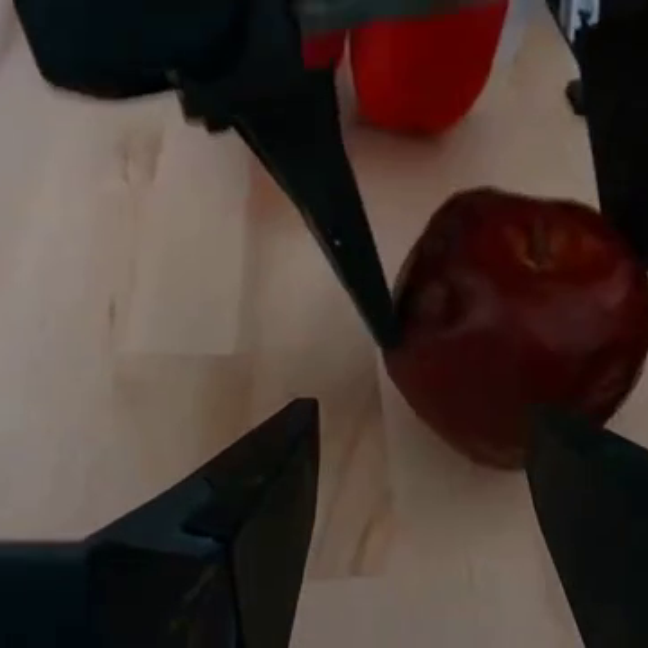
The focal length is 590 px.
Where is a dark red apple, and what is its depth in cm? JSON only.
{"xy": [522, 294], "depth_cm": 13.8}
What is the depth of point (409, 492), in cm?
19.1
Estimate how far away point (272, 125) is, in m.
0.121
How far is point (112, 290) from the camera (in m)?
0.223
